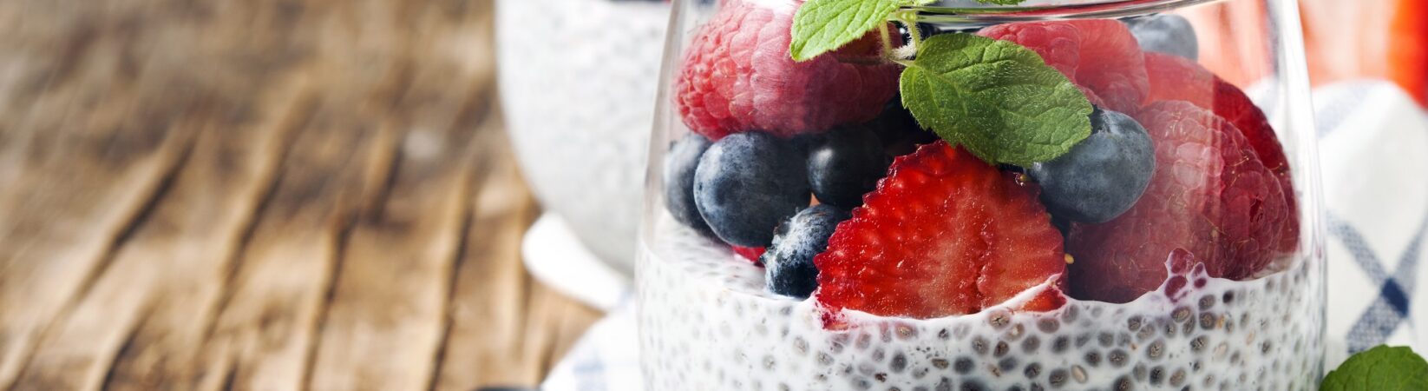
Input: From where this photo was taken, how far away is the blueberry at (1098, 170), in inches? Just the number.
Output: 8.5
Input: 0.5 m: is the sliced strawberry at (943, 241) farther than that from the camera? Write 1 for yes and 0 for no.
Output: 0
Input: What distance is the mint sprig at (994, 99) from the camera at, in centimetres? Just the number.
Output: 21.8
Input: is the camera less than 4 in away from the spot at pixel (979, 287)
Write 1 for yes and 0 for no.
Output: 0
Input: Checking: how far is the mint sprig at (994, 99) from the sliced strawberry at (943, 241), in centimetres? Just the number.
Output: 1.6
